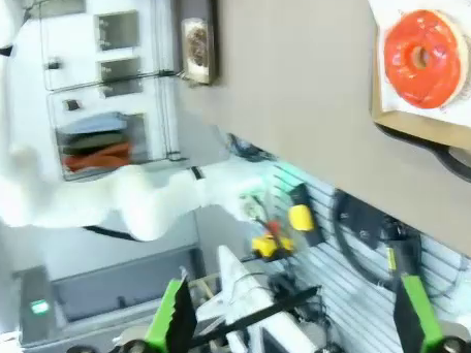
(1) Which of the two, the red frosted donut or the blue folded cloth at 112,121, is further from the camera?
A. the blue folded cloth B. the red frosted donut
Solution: A
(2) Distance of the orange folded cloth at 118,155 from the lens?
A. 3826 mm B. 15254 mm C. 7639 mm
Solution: A
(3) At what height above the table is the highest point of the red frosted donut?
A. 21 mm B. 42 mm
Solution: B
